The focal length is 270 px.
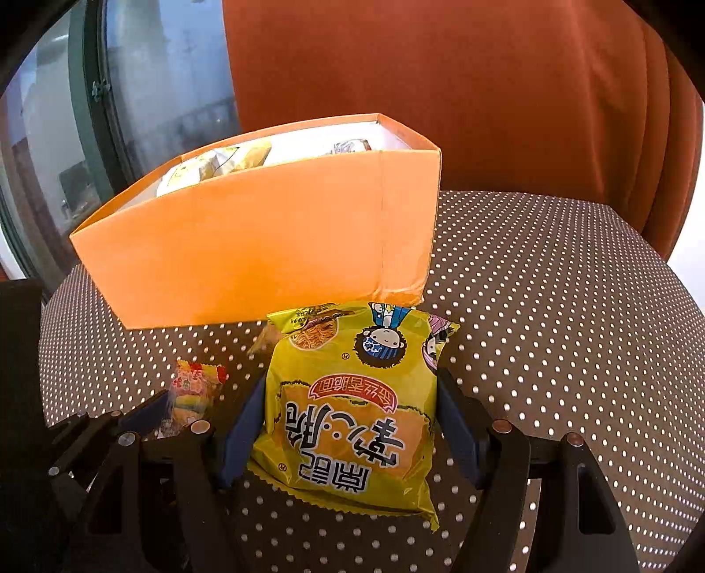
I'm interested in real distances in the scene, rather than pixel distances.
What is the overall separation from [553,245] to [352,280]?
0.25 meters

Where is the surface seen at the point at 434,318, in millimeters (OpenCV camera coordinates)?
(36, 7, 113)

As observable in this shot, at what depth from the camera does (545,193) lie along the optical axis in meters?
0.36

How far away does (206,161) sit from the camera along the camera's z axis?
20.3 cm

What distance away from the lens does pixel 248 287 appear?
17.5 cm

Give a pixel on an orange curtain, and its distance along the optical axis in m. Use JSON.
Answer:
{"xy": [441, 88], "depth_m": 0.259}

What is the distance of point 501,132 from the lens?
11.61 inches

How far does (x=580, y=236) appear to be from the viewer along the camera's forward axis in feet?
0.87

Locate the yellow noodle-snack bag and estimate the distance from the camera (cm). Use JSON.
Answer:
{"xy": [353, 410], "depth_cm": 8.9}

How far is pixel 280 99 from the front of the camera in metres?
0.26

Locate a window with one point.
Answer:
(168,79)

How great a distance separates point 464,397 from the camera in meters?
0.09

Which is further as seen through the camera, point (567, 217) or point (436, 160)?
point (567, 217)

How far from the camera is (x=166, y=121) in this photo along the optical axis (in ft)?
1.25

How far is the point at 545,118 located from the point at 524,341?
366mm

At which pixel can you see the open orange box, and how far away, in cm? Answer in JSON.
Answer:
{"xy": [265, 247], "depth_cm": 15.3}

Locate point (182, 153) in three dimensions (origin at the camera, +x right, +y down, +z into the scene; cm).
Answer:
(-37.0, -32.5, 44.4)

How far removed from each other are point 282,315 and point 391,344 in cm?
5.3

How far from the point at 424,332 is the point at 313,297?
96 mm

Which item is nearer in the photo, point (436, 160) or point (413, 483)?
point (413, 483)
